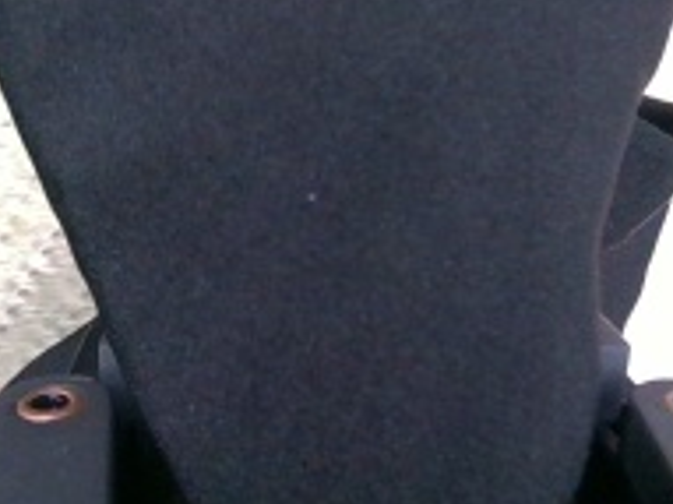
**Question:** Depth of the dark cloth @ 364,216 from the viewer?
**Answer:** approximately 0.076 metres

**Question:** Estimate how far from the lens the surface at 526,400 is.
**Answer:** approximately 0.074 metres

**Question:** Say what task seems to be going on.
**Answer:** The gripper seems to be handling a piece of dark fabric, though the exact goal isn't clear.

**Question:** Of the surface at 5,128 and the surface at 174,269, which lies nearer to the camera?
**Answer:** the surface at 174,269

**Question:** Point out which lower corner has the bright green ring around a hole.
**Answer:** The ring is copper-coloured, not green.

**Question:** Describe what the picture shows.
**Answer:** A close-up of dark, fabric-like material fills most of the view, with dark gripper parts in the lower corners and pale background areas at the sides.

